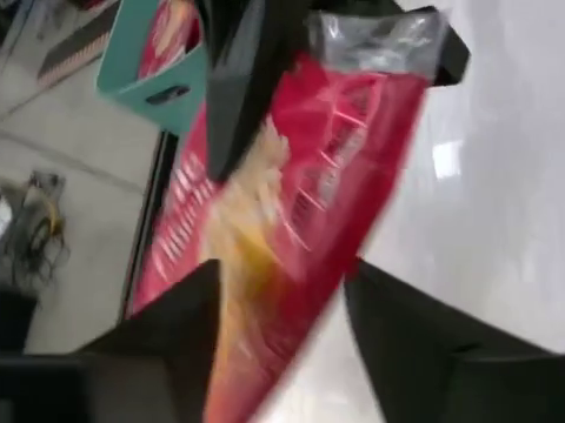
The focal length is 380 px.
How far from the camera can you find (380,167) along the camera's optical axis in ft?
0.329

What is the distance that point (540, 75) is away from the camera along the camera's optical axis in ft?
0.935

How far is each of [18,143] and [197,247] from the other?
376.6 cm

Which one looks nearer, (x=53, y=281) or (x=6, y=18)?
(x=53, y=281)

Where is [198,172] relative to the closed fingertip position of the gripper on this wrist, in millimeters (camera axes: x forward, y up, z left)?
(20, 34, 29)

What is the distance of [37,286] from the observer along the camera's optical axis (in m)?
2.138

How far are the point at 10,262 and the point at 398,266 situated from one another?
2788 mm

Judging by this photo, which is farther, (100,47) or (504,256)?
(100,47)

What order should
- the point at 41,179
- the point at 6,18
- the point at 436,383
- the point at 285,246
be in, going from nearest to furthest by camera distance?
the point at 436,383
the point at 285,246
the point at 41,179
the point at 6,18

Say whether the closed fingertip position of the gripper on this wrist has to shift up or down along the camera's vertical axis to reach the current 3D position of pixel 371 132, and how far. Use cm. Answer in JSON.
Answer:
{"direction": "up", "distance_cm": 4.1}

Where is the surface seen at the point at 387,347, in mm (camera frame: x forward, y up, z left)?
(81, -28, -22)

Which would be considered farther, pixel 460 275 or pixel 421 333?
pixel 460 275

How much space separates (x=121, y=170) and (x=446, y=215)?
84.77 inches

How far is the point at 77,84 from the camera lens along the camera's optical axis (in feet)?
9.969

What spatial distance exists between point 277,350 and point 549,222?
21.7 centimetres

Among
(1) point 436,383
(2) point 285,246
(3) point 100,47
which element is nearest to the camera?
(1) point 436,383

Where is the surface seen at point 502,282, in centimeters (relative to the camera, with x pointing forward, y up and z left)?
(24.5, -4.4, -13.4)

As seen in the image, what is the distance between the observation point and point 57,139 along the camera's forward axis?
2.824m

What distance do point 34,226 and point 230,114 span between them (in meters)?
2.777

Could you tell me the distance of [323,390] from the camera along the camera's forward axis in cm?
27.2

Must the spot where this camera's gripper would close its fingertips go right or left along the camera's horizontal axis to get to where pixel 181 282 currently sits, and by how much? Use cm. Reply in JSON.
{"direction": "left", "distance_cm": 2.4}

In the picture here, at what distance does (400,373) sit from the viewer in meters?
0.076

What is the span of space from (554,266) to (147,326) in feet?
0.819

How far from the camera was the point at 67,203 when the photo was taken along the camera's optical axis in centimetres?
234.1

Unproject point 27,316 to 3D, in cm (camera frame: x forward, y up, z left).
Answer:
(204.8, -60.6, 146.5)

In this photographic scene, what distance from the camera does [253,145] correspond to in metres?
0.121

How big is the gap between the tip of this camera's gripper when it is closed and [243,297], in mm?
13
